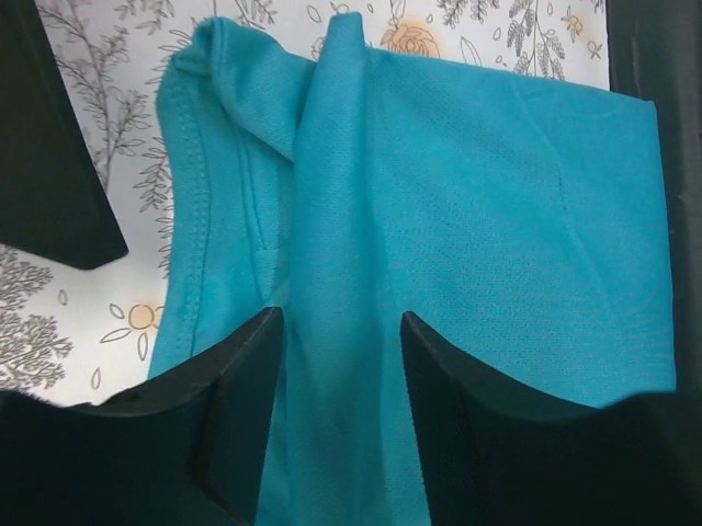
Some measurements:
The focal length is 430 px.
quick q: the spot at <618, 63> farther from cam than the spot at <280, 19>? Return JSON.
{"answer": true}

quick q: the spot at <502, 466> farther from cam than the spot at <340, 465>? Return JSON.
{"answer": false}

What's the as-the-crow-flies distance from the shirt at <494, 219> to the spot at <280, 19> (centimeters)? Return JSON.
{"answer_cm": 12.6}

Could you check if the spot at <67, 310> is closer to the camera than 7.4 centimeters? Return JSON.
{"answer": false}

